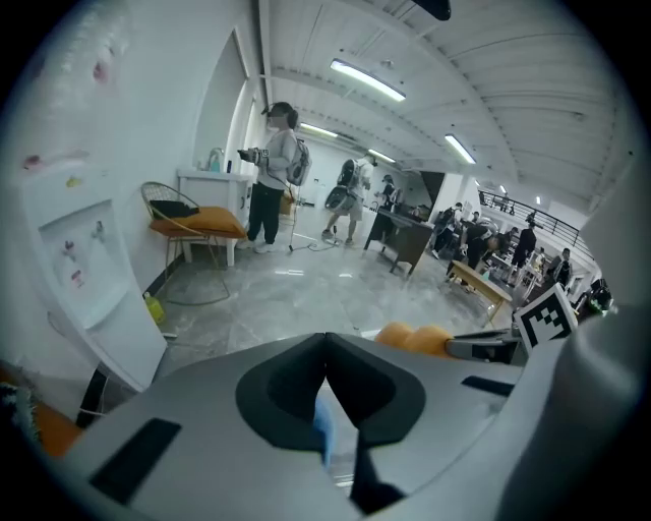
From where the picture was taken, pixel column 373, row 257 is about 2.48 m away.
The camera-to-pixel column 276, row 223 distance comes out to 1.69 m.
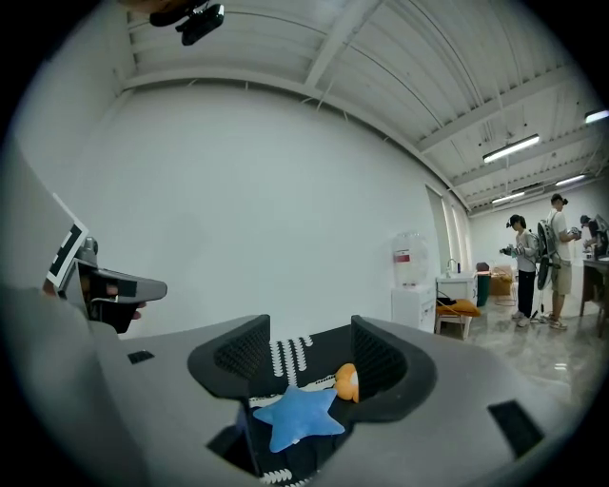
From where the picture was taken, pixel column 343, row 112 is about 1.35 m away.
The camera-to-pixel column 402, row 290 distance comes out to 1.08 m.
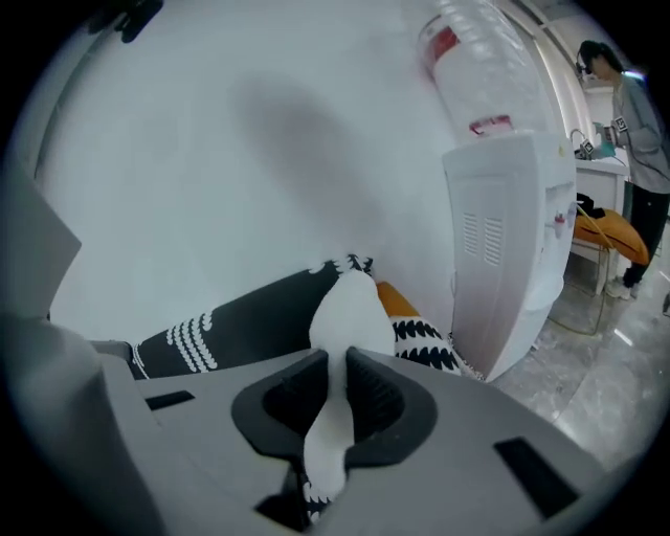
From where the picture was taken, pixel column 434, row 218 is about 0.43 m away.
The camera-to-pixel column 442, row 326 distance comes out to 0.64 m.
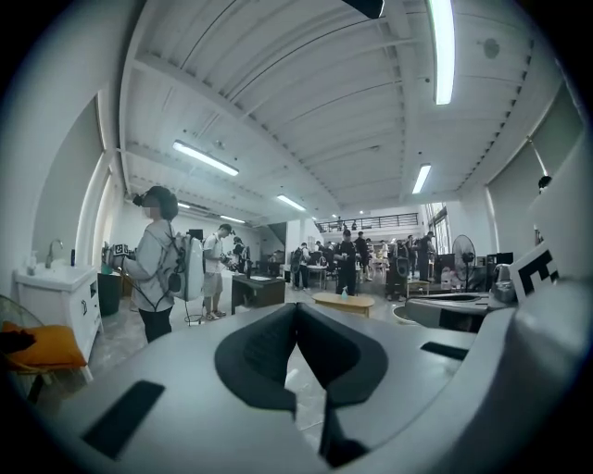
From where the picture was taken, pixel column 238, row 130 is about 1.81 m away.
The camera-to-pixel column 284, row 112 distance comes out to 1.54 m.
